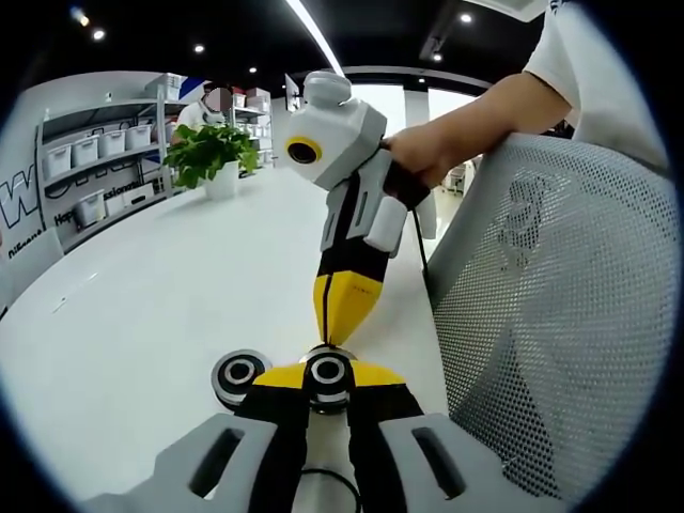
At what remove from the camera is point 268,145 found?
4.21 metres

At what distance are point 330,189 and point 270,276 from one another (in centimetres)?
12.2

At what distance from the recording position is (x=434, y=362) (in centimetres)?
14.1

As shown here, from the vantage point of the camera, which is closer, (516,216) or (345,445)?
(345,445)

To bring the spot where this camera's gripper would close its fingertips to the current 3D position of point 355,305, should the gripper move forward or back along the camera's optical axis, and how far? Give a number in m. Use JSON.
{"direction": "forward", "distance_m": 0.021}

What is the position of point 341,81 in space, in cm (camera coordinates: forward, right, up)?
(12.7, 0.3, 13.0)

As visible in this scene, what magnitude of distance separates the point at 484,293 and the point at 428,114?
6112 mm

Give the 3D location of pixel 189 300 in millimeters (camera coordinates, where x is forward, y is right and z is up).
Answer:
(209, -163, -45)

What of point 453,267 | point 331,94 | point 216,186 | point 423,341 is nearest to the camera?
point 331,94

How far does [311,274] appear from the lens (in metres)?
0.26

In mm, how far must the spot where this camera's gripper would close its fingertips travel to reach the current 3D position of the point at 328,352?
24

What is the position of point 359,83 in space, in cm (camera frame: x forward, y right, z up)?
(434.7, 54.6, 436.9)

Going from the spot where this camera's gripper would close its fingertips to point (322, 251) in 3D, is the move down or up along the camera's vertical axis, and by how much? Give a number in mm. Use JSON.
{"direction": "up", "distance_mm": 66}

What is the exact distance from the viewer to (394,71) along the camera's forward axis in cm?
361.9

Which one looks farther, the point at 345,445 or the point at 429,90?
the point at 429,90

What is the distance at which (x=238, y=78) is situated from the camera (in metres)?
3.14

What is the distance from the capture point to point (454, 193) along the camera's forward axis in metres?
4.55

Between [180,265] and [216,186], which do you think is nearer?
[180,265]

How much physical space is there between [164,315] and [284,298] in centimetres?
13.8

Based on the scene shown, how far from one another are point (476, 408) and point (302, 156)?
0.22 metres

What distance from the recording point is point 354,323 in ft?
0.46

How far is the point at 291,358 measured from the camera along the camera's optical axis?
0.498ft

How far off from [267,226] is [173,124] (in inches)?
104.27

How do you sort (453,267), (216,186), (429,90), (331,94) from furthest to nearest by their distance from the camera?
1. (429,90)
2. (216,186)
3. (453,267)
4. (331,94)

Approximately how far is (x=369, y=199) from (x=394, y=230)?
0.085ft

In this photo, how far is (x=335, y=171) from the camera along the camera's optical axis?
6.69 inches

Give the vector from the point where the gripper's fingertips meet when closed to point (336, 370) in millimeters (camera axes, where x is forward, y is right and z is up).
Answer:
(12, -4, -9)
